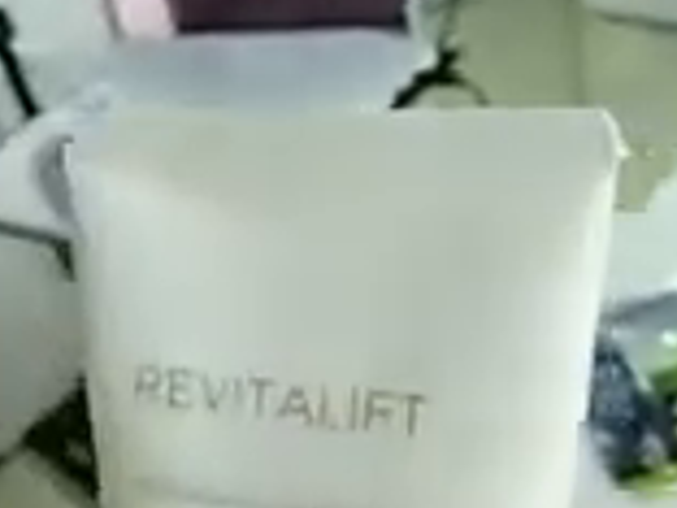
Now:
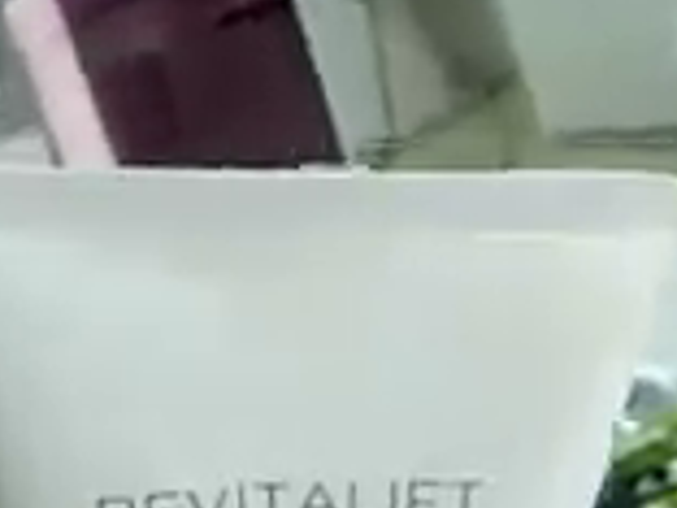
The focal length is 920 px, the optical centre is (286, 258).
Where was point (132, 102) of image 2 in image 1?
out of view
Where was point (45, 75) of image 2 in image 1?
out of view
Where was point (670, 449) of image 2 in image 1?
out of view
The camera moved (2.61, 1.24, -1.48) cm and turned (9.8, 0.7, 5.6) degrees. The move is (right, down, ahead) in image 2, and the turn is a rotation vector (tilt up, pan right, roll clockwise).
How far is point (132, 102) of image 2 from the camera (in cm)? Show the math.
Same point in image 1: out of view, so can't triangulate
Depth by eye ≈ 76.9 cm
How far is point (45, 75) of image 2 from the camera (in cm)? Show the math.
Same point in image 1: out of view, so can't triangulate
Depth by eye ≈ 82.4 cm
